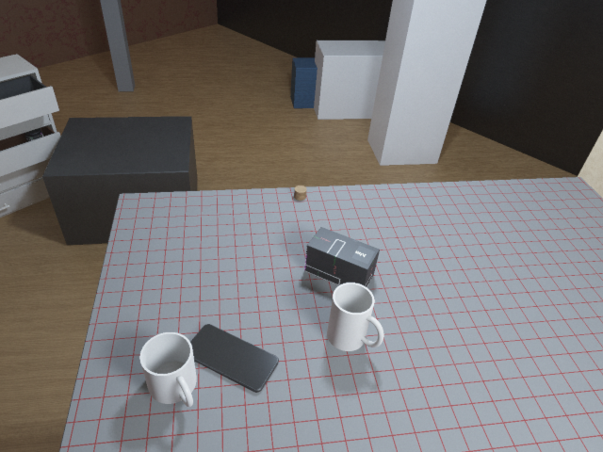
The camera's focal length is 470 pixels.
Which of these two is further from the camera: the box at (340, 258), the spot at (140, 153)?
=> the spot at (140, 153)
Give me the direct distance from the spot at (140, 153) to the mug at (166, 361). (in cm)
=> approximately 151.6 centimeters
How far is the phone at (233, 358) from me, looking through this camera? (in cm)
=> approximately 80.9 centimeters
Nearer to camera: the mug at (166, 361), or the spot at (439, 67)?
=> the mug at (166, 361)
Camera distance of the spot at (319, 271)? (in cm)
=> approximately 96.5 centimeters
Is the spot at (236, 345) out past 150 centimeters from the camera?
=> no
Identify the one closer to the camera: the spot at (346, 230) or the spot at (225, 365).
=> the spot at (225, 365)
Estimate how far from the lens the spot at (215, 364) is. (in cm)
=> approximately 79.6 centimeters
